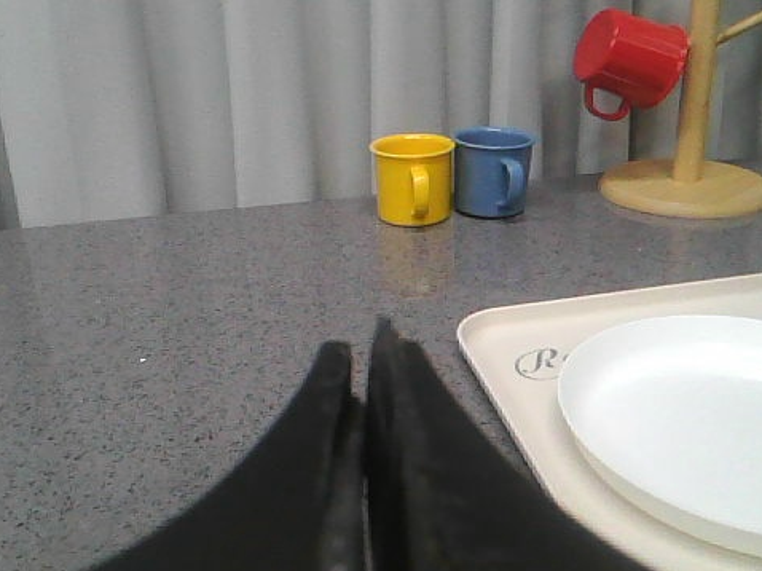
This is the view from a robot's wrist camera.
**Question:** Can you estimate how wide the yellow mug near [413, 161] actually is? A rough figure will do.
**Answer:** Around 0.07 m.

